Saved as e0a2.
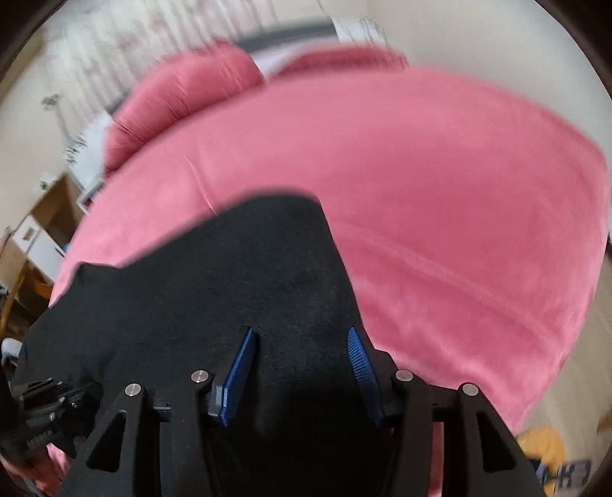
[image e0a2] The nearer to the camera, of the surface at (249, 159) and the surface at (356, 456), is the surface at (356, 456).
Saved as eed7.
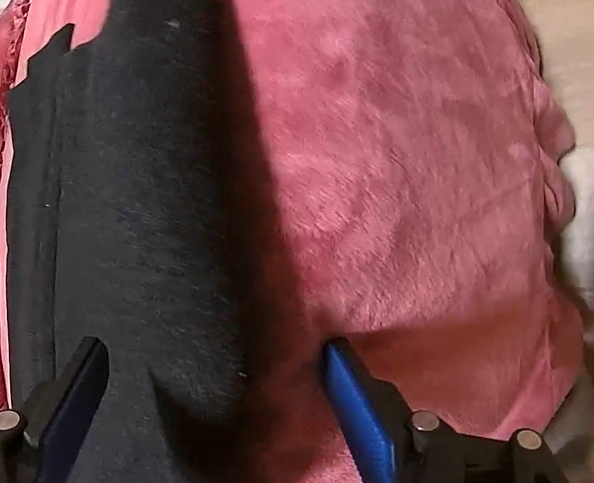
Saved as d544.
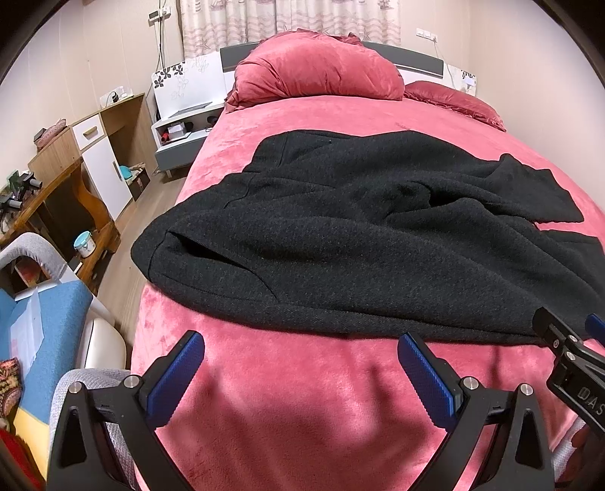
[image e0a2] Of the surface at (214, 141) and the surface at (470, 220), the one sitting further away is the surface at (214, 141).
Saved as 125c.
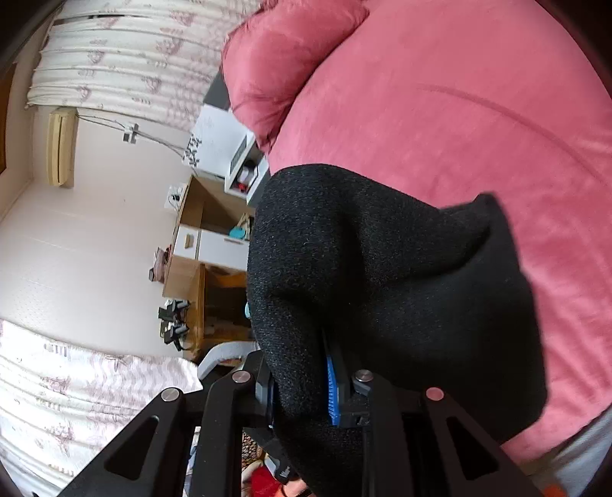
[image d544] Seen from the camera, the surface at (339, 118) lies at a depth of 54 cm.
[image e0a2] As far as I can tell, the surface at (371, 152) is 24 cm from the camera.
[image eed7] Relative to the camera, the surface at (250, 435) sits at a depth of 11 cm.
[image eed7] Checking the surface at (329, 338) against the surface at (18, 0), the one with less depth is the surface at (329, 338).
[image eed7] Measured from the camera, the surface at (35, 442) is 6 cm away.
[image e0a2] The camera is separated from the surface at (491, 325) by 11 cm.
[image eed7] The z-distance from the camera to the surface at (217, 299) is 10 cm.
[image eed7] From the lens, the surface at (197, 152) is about 11 cm away.
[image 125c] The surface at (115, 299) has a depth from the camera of 126 cm.
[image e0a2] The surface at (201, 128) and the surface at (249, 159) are 42 cm apart.
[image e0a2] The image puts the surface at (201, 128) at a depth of 57 cm.
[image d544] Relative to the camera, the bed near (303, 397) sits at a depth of 14 cm.
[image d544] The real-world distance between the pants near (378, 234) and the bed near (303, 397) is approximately 13 cm.
